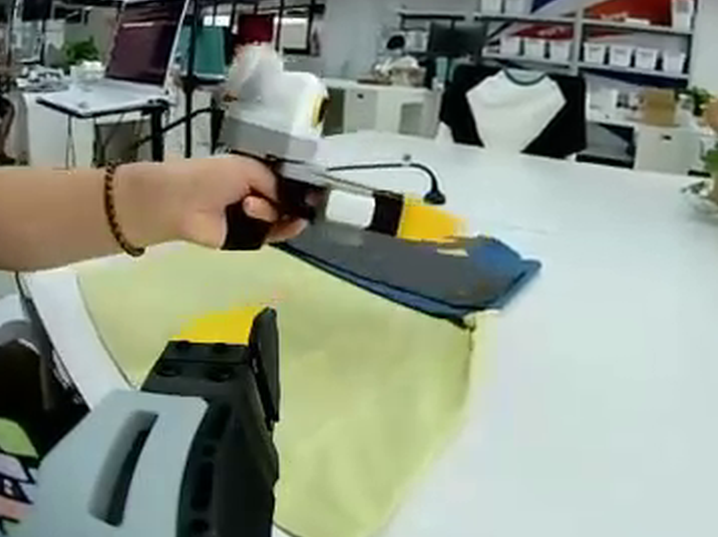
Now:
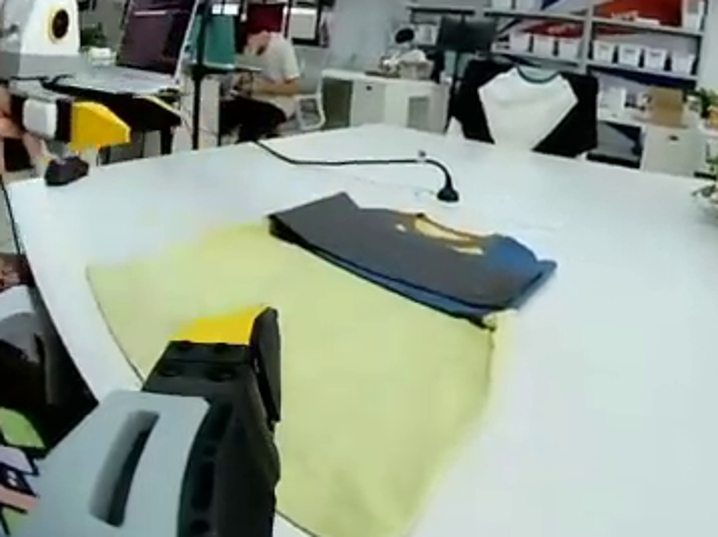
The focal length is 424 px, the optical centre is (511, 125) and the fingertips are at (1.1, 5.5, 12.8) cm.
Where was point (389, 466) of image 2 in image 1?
[367, 465]
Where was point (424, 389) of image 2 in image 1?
[402, 389]
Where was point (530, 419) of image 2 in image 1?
[510, 419]
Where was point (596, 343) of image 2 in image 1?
[580, 342]
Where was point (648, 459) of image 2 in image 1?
[632, 458]
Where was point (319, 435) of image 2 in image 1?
[298, 435]
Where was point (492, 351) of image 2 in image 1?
[471, 351]
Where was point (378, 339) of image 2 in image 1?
[359, 340]
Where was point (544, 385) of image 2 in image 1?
[525, 385]
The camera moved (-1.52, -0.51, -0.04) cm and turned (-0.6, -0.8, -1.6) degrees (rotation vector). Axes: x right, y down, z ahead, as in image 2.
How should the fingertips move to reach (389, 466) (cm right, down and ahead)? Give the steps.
Same point in image 1: (367, 465)
Lens distortion: too large to triangulate
Depth: about 17.4 cm
Right of the camera: about -6.9 cm
Down from the camera: about 19.3 cm
Offset = (right, down, depth) - fingertips = (-6.9, 19.3, 17.4) - (1.1, 5.5, 12.8) = (-8.0, 13.8, 4.6) cm
Would the fingertips close on that exact spot? no
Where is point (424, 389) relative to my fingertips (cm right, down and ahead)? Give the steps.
Same point in image 1: (402, 389)
Lens distortion: too large to triangulate
Depth: about 24.9 cm
Right of the camera: about -6.1 cm
Down from the camera: about 18.5 cm
Offset = (right, down, depth) - fingertips = (-6.1, 18.5, 24.9) - (1.1, 5.5, 12.8) = (-7.2, 13.0, 12.1) cm
Would the fingertips close on that exact spot? no
